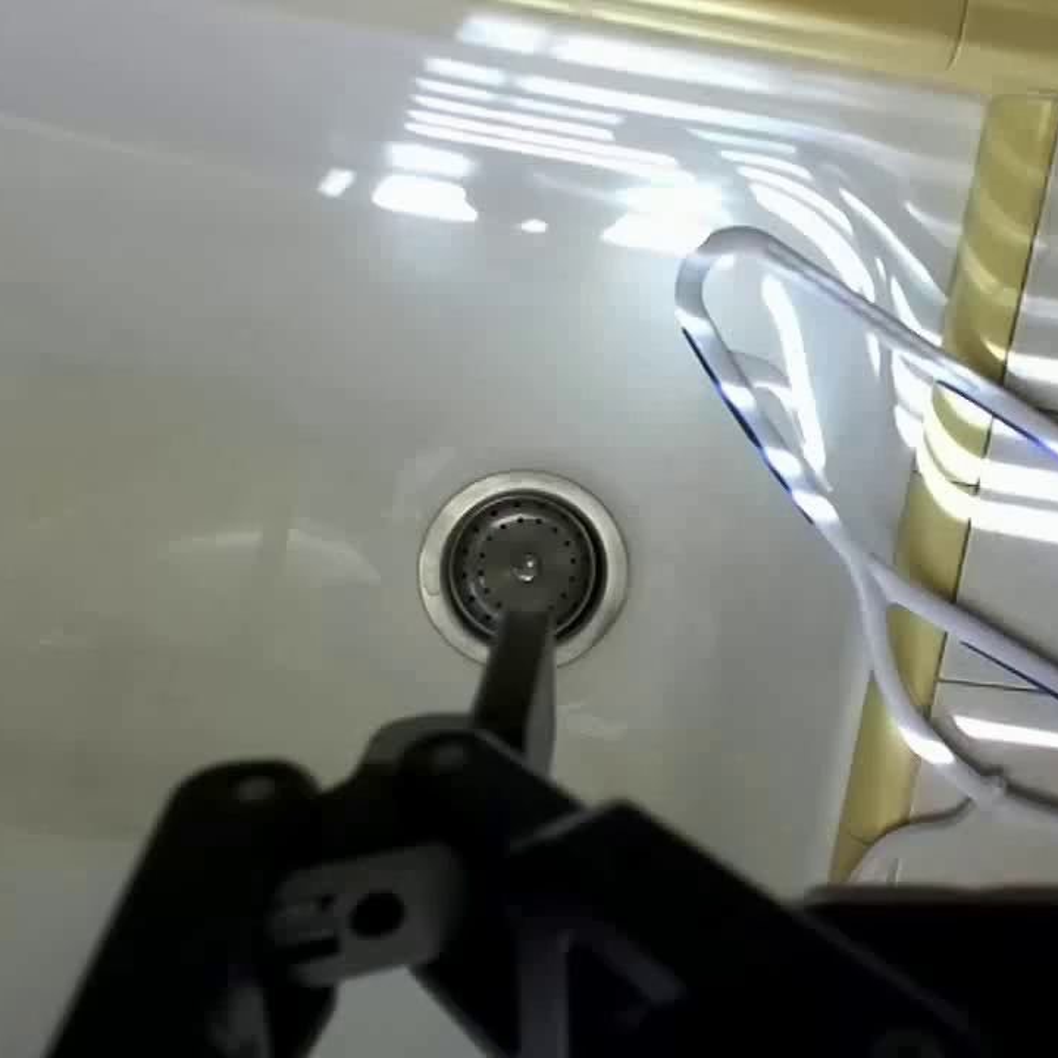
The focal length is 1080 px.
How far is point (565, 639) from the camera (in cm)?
58.6
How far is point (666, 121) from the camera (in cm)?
39.7
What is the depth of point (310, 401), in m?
0.543
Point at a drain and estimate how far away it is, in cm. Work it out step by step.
Position in the image: (519, 553)
Endpoints: (421, 561), (625, 572)
Size in the image = √((625 − 421)² + (572 − 561)²) = 204 px
Real size ≈ 10.9 cm
Depth = focal length × real size ÷ size in the image = 1080 × 10.9 ÷ 204 = 57.7 cm
